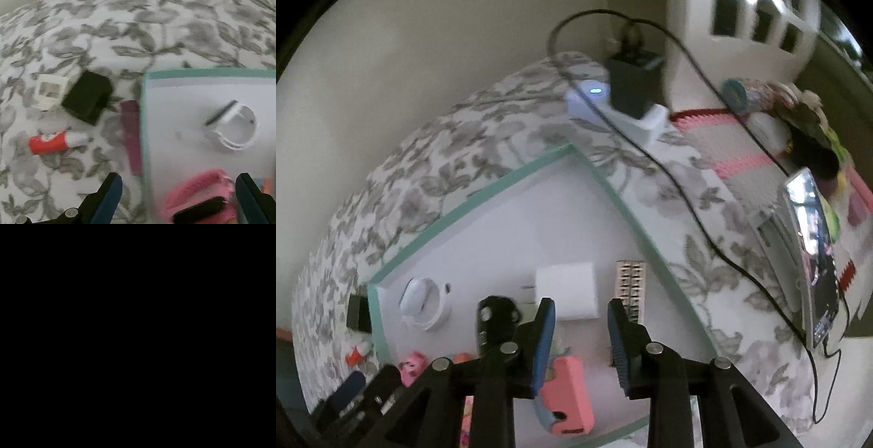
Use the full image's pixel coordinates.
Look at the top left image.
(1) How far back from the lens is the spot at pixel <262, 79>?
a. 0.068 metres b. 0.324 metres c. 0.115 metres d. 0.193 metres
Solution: d
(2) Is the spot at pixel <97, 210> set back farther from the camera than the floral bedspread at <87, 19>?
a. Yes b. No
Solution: b
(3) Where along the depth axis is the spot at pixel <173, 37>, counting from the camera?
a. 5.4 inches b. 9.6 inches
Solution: b
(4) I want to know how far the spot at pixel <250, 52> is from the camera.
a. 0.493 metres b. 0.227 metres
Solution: b
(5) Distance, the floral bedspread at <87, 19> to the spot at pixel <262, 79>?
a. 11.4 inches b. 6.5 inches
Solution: a
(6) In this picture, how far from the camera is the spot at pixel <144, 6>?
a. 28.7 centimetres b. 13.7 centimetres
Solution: a
